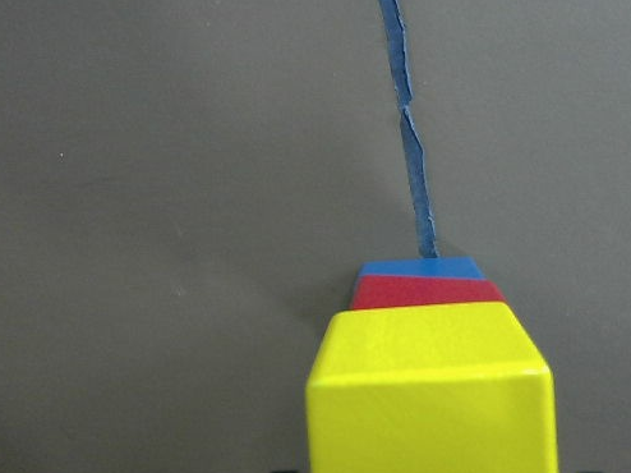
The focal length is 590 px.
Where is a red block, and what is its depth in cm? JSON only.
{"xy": [378, 290], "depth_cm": 21.4}
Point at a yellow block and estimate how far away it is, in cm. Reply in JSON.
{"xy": [436, 390], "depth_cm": 13.0}
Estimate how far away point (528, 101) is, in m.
0.265
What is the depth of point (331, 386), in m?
0.130
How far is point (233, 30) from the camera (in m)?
0.262
